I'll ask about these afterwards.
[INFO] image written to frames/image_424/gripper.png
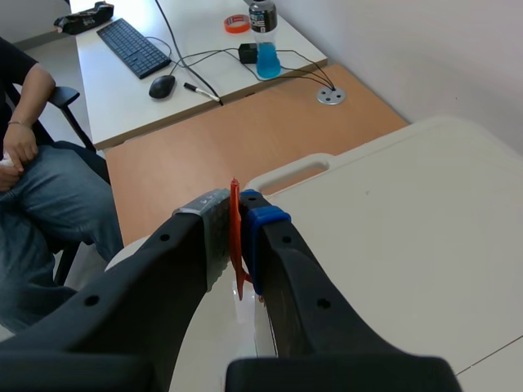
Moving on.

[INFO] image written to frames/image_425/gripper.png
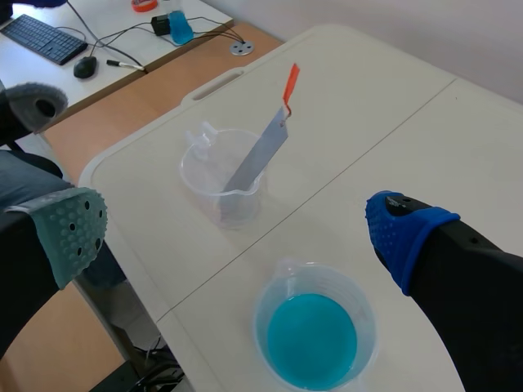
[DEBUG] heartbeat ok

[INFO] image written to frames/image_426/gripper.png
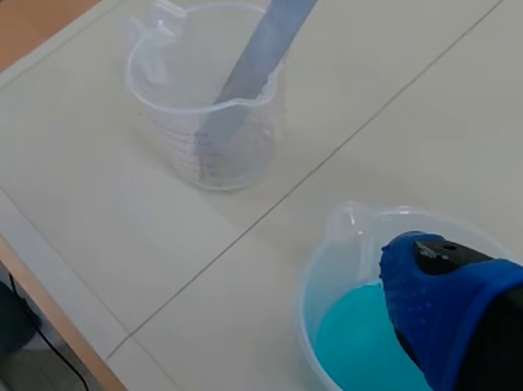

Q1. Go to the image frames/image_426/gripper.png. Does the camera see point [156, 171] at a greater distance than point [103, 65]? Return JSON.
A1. {"result": false}

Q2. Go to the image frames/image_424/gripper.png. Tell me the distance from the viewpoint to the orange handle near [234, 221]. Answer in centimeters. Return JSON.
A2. {"result_cm": 11.9}

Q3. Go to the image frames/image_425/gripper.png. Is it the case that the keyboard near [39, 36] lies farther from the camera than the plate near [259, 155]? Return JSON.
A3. {"result": true}

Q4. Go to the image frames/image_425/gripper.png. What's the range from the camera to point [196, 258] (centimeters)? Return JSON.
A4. {"result_cm": 36.9}

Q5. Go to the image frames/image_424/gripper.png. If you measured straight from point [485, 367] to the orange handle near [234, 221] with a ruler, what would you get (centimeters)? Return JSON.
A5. {"result_cm": 29.8}

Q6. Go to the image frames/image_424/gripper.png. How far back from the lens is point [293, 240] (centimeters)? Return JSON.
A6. {"result_cm": 9.3}

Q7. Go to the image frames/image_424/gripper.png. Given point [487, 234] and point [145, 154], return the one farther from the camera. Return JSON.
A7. {"result": "point [145, 154]"}

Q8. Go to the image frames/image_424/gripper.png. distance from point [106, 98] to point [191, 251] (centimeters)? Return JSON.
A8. {"result_cm": 101.0}

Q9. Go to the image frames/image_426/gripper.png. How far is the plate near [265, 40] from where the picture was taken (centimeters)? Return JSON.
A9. {"result_cm": 30.8}

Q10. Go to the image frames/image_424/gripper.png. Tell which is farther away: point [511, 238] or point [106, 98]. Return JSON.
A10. {"result": "point [106, 98]"}

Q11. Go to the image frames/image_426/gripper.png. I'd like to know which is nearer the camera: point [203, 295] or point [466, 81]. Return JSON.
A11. {"result": "point [203, 295]"}

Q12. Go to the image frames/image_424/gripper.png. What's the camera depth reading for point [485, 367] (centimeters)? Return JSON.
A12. {"result_cm": 27.9}

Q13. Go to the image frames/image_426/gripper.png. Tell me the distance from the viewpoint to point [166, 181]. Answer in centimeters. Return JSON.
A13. {"result_cm": 37.5}

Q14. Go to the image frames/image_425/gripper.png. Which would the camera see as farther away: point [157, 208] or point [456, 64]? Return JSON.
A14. {"result": "point [456, 64]"}

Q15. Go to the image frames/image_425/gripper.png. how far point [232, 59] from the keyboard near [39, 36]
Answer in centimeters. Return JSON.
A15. {"result_cm": 72.4}

